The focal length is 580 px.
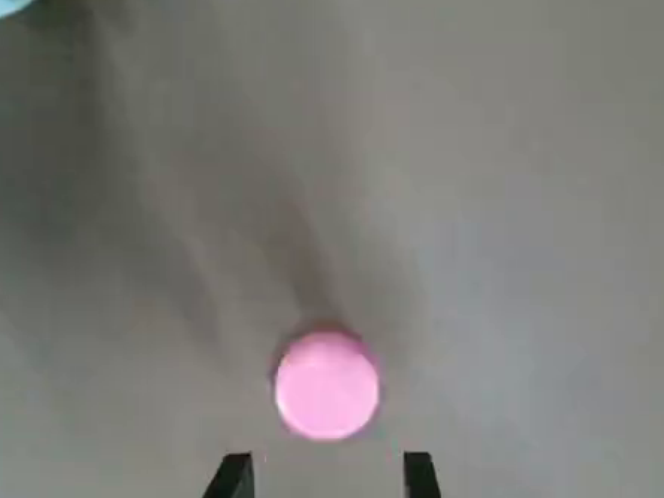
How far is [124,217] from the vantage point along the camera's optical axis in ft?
0.706

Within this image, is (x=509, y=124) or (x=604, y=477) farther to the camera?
(x=604, y=477)

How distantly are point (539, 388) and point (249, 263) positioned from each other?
12.4cm

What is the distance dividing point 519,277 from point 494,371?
39 millimetres

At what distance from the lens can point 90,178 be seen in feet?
0.700

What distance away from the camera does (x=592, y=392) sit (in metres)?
0.225

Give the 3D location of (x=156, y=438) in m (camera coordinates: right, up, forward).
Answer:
(-0.069, -0.075, 0.228)

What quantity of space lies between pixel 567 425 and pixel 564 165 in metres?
0.105

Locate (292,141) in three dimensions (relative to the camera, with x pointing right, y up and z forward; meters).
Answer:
(-0.014, 0.038, 0.211)

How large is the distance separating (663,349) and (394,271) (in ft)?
0.373

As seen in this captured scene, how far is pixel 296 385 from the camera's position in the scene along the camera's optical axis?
0.204 m

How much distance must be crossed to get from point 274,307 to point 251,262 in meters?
0.019

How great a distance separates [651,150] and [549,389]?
0.327 ft

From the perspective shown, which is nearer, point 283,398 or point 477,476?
point 283,398

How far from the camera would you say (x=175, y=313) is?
22.1 cm

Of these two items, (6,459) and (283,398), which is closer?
(283,398)

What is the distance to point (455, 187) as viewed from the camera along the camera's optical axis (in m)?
0.213

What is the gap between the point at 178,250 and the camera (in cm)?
21.7

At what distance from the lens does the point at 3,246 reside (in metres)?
0.217

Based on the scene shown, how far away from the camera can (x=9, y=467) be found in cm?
23.0

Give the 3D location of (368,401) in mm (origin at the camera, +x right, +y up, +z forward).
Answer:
(13, -54, 203)
